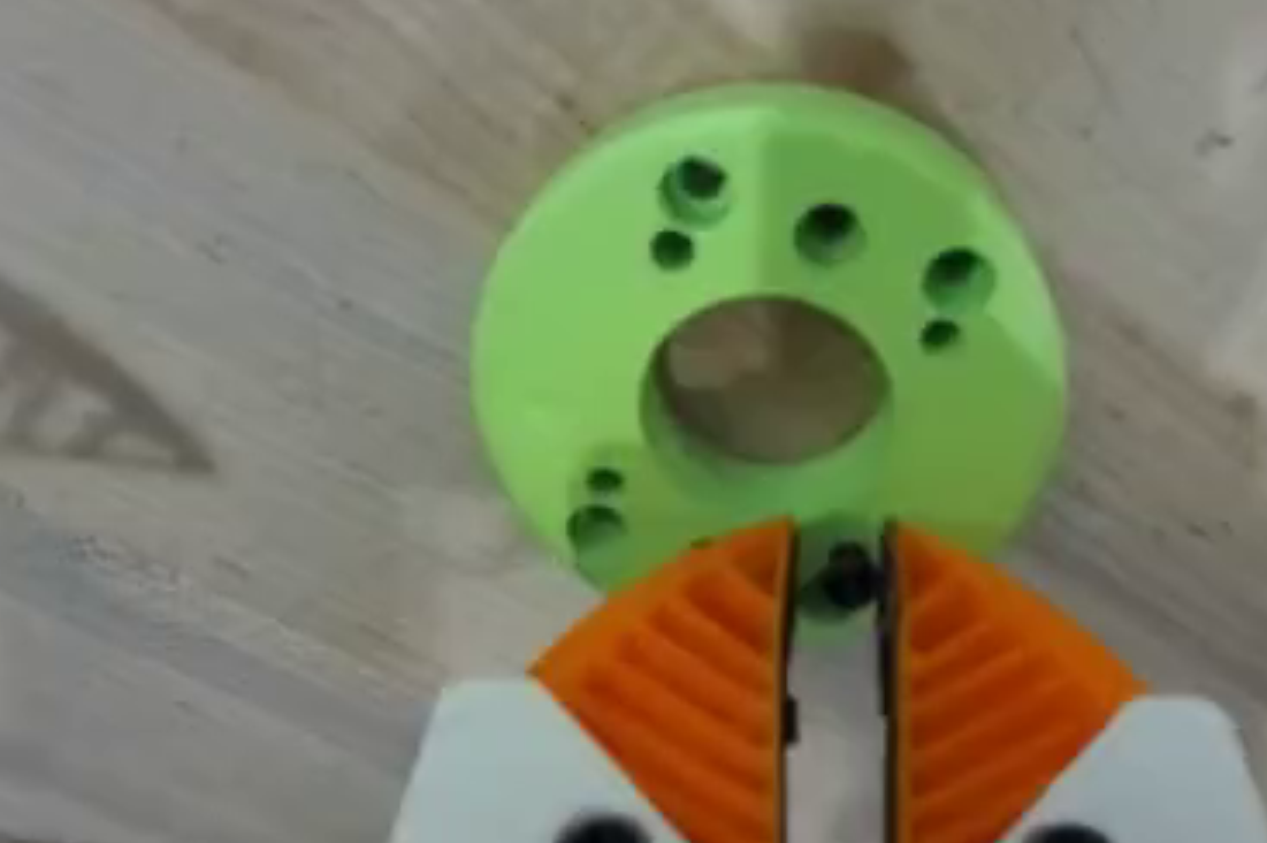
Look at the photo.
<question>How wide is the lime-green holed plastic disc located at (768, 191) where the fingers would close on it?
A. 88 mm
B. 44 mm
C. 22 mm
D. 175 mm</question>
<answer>A</answer>
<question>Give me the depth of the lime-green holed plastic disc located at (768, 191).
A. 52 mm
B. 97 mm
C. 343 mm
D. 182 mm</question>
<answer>D</answer>
